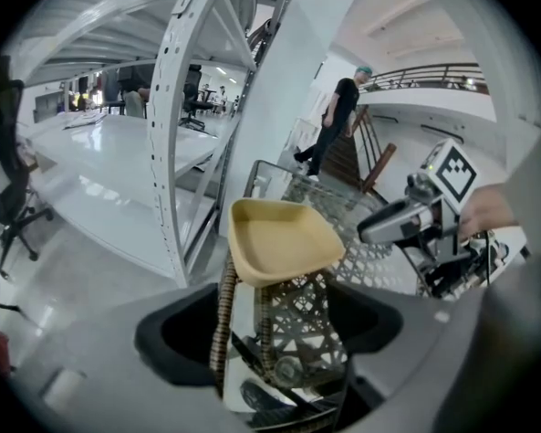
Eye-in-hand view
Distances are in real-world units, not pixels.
> How far does the spot at (x=259, y=123) sit from the spot at (x=383, y=200)? Answer in a sentence.
The spot at (x=383, y=200) and the spot at (x=259, y=123) are 165.3 inches apart.
> I'd like to know which is nearer the camera: the spot at (x=284, y=204) or the spot at (x=141, y=202). Answer in a sentence.
Between the spot at (x=141, y=202) and the spot at (x=284, y=204), the nearer to the camera turns out to be the spot at (x=284, y=204).
> Estimate how far from the lens the spot at (x=259, y=123) is. Answer in a sentence.
By my estimate, the spot at (x=259, y=123) is 20.8 inches from the camera.
> which one closer to camera, the spot at (x=368, y=174) or the spot at (x=256, y=123)? Answer in a sentence.
Checking the spot at (x=368, y=174) against the spot at (x=256, y=123), the one with less depth is the spot at (x=256, y=123).
> Is the spot at (x=252, y=155) or the spot at (x=383, y=200) the nearer one? Answer in a sentence.
Between the spot at (x=252, y=155) and the spot at (x=383, y=200), the one more in the foreground is the spot at (x=252, y=155).
> What is the distance between the spot at (x=256, y=123) and the spot at (x=368, y=174), measured point to point? Answer in a sentence.
Measured in 3D, the distance from the spot at (x=256, y=123) to the spot at (x=368, y=174) is 140.9 inches.
> Straight-line distance, the spot at (x=141, y=202) to the spot at (x=252, y=155)? Answer in a sentence.
The spot at (x=252, y=155) lies at a distance from the spot at (x=141, y=202) of about 19.4 inches.
